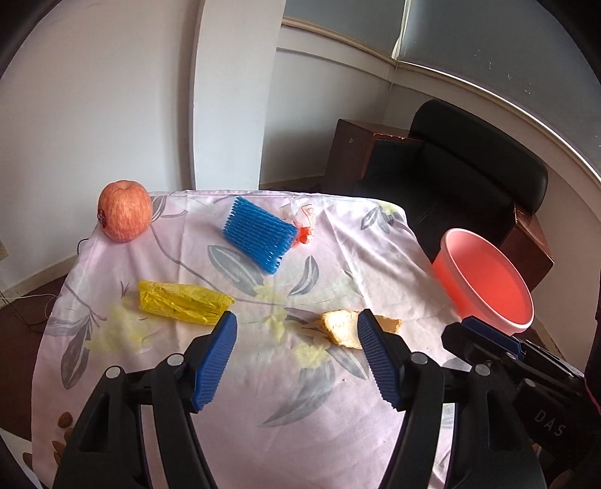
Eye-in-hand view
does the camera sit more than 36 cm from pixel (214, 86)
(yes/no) Yes
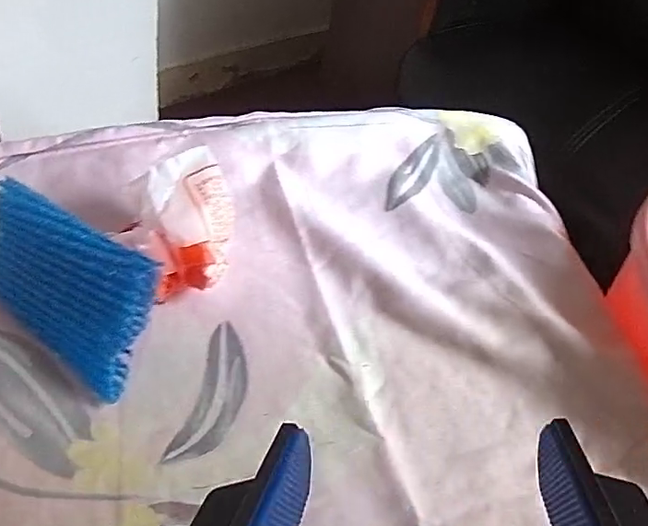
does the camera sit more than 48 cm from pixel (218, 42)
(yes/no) Yes
